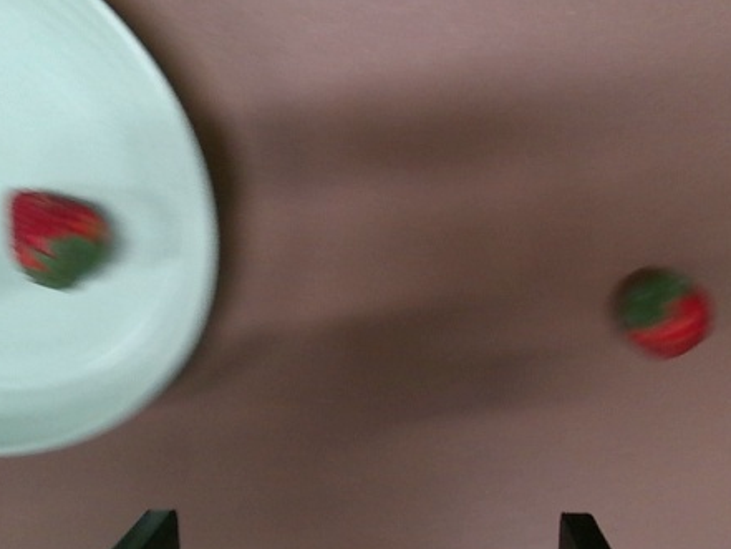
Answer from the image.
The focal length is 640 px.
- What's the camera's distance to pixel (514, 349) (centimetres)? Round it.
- That's 26 cm.
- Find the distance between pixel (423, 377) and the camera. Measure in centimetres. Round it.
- 26 cm.
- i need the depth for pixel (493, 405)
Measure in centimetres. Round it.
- 27 cm from the camera.
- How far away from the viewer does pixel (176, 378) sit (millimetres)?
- Approximately 272 mm.
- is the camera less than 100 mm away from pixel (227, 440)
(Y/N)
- N
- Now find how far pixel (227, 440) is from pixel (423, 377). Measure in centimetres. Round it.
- Somewhere around 9 cm.
